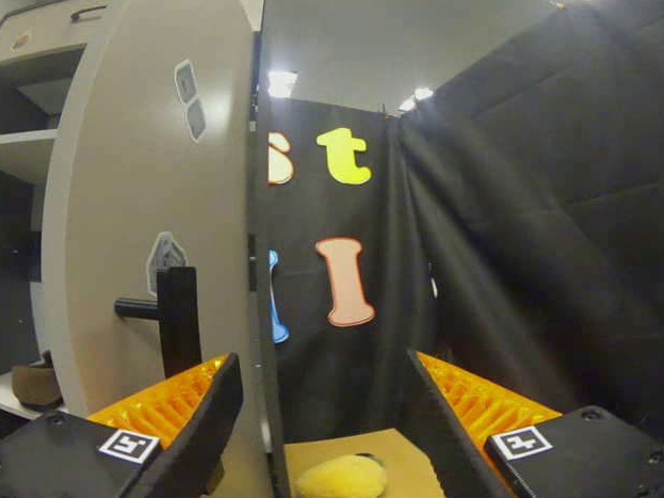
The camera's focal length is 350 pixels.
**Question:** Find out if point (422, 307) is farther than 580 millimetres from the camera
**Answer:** yes

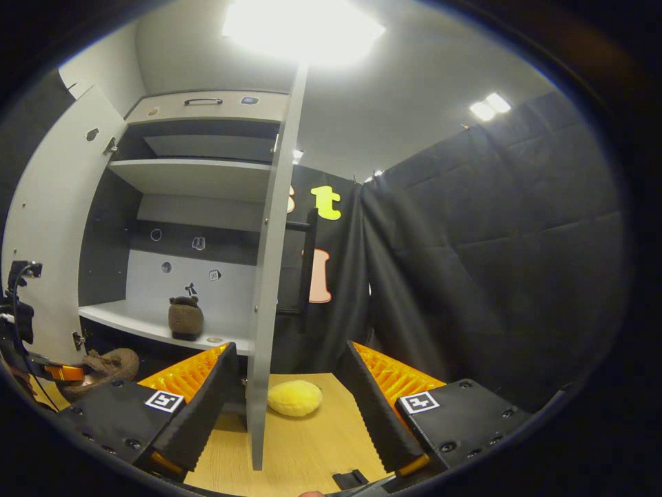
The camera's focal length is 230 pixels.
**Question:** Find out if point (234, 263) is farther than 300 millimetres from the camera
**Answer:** yes

